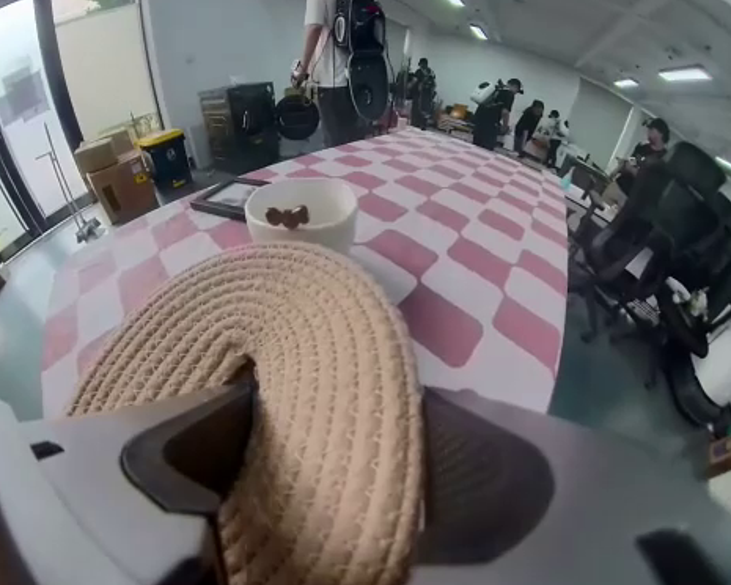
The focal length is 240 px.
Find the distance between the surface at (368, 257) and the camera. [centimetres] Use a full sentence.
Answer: The surface at (368, 257) appears at a camera distance of 28.5 cm.
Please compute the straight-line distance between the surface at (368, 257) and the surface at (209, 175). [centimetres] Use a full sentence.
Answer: The direct distance between the surface at (368, 257) and the surface at (209, 175) works out to 267.9 cm.
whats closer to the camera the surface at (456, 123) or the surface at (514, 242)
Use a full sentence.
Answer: Of the surface at (456, 123) and the surface at (514, 242), nearest the camera position is the surface at (514, 242).
